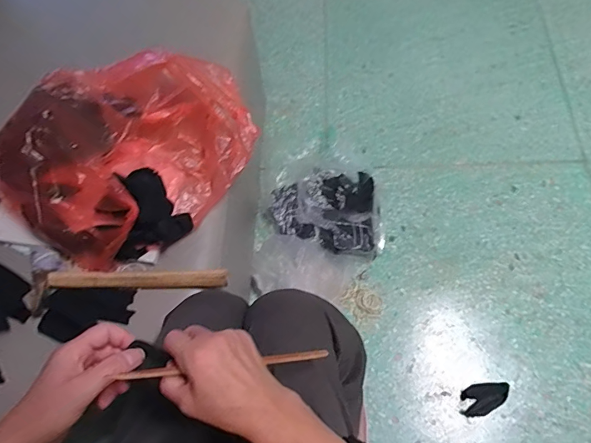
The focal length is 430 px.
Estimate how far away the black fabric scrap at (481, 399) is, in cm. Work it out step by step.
Endpoints: (459, 397), (507, 397)
Real span ~ 10.3 cm
Span in the image = 507 - 459 = 48 px
Depth = focal length * real span / span in the image = 430 * 10.3 / 48 = 92.3 cm
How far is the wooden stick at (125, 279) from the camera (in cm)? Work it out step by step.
Endpoints: (44, 279), (228, 279)
Real span ~ 28.0 cm
Span in the image = 228 - 44 = 184 px
Depth = focal length * real span / span in the image = 430 * 28.0 / 184 = 65.4 cm
